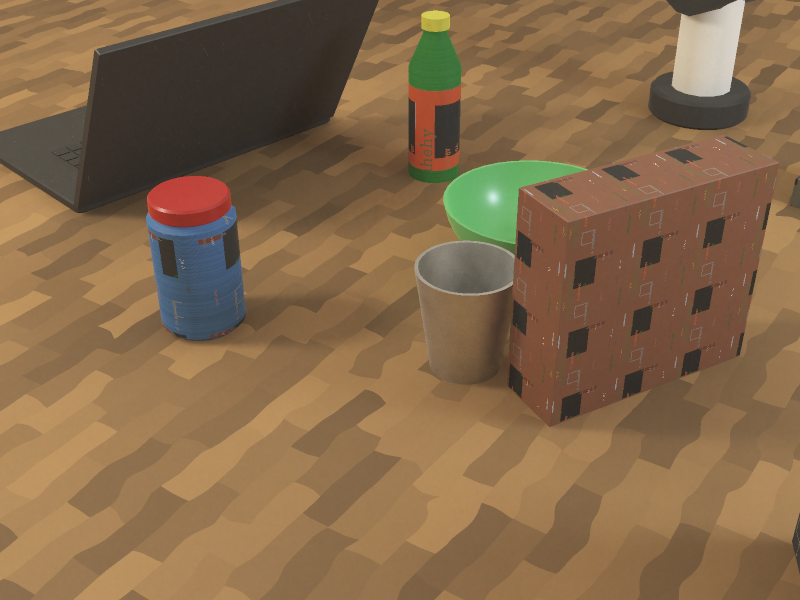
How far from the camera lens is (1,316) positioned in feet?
3.103

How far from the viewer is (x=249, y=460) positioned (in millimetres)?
779

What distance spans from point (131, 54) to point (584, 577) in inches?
24.34

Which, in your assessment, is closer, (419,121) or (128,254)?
(128,254)

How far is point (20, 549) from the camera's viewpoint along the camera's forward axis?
70.5cm

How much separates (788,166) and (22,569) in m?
0.923

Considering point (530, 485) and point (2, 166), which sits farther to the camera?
point (2, 166)

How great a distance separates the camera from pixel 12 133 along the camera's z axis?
1263 millimetres

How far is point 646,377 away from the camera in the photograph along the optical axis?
2.748 ft

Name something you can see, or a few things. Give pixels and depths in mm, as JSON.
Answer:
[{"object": "cup", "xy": [464, 318], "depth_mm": 810}, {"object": "box", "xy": [635, 274], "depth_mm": 771}]

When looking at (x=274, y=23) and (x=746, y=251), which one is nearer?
(x=746, y=251)

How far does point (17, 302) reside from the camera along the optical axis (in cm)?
96.5

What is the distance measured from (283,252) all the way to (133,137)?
0.199 meters

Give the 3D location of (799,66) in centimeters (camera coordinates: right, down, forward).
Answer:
(56.2, -32.9, 147.5)

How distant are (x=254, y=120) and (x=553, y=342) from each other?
563 mm

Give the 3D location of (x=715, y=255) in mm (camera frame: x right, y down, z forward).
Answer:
(243, -34, 806)

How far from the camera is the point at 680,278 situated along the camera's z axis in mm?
799

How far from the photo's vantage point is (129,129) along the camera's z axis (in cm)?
105.5
